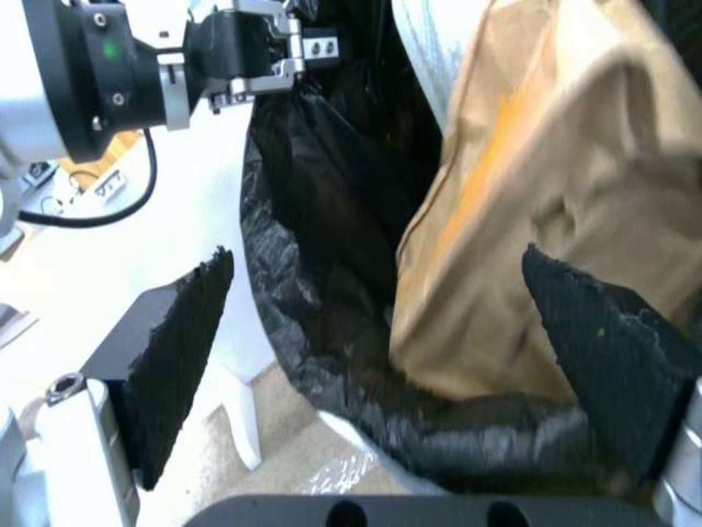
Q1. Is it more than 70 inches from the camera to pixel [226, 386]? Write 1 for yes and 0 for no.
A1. 0

